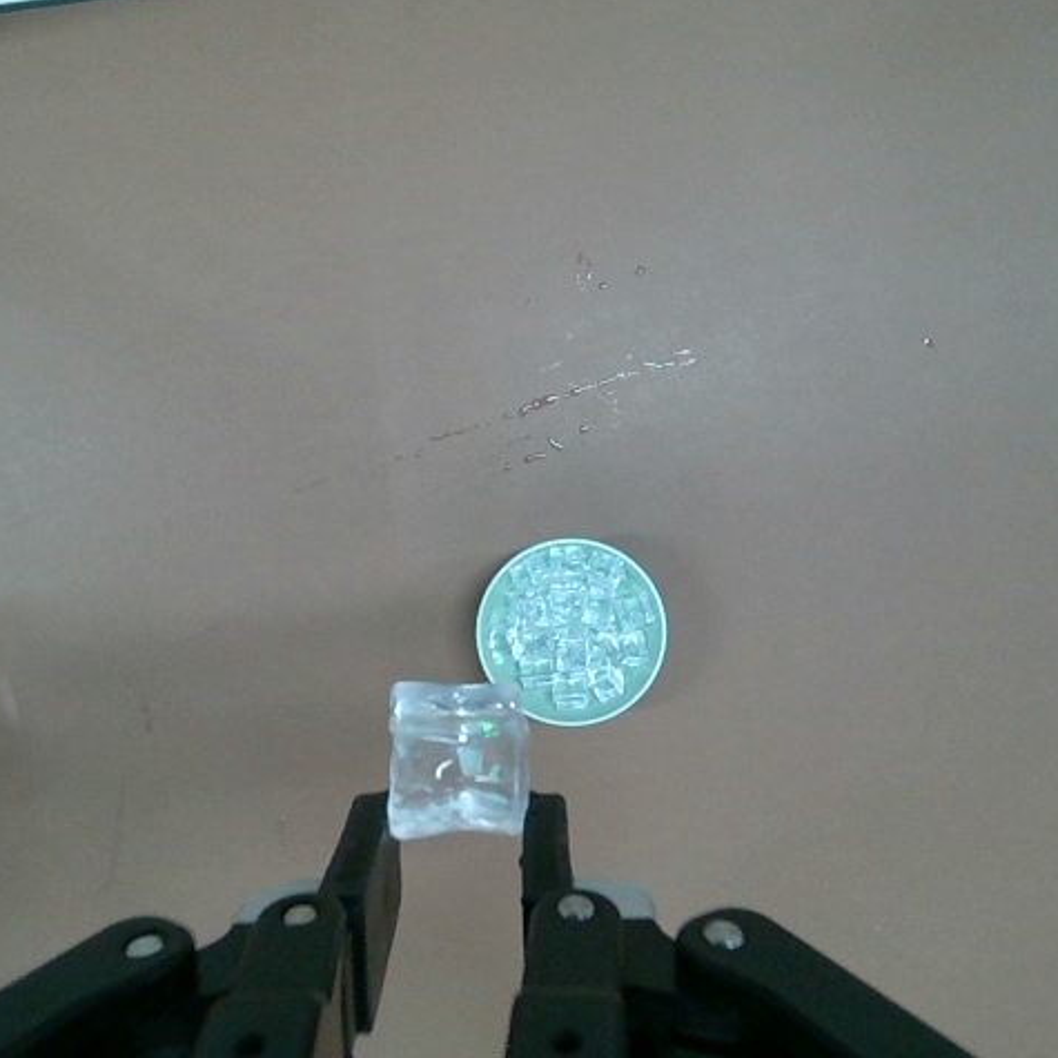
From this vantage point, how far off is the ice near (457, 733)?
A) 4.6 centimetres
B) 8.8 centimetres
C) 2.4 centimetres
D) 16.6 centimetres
D
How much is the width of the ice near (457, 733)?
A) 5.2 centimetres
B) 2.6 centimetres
B
